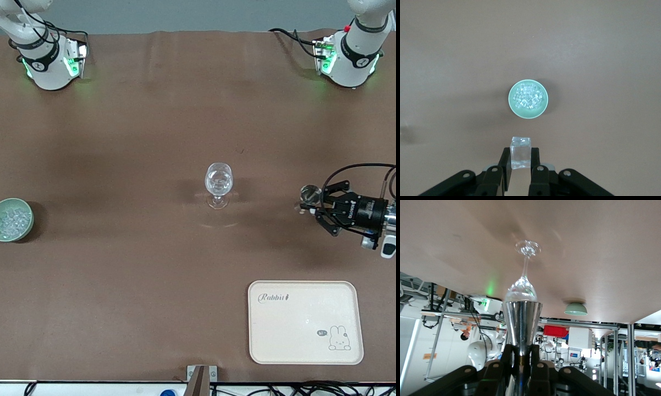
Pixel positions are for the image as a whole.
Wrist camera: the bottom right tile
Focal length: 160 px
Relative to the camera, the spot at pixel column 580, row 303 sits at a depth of 921 mm.
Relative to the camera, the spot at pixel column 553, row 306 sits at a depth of 1101 mm.
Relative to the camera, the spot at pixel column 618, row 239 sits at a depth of 339 mm.
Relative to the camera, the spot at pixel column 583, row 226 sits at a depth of 314 mm.
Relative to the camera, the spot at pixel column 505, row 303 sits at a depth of 144 mm.
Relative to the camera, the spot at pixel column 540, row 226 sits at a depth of 328 mm.
